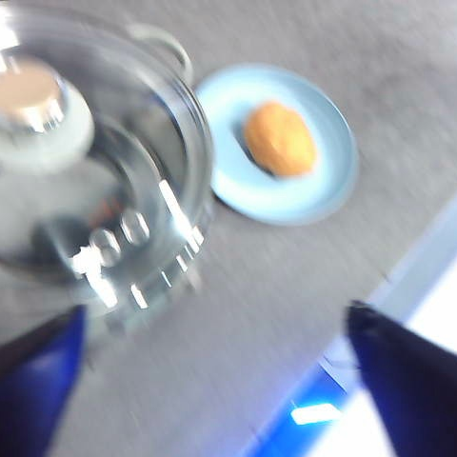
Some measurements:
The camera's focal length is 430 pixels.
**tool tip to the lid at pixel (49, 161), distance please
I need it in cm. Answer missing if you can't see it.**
~17.6 cm

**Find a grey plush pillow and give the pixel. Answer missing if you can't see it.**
missing

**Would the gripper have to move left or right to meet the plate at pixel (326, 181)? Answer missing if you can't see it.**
right

